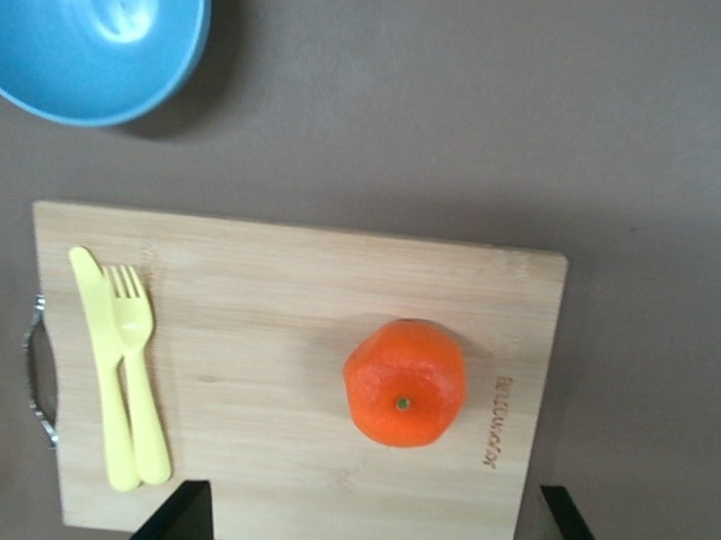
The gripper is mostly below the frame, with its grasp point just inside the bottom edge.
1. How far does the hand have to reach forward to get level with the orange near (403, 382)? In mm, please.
The orange near (403, 382): 144 millimetres.
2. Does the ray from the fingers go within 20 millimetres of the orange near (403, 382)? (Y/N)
Y
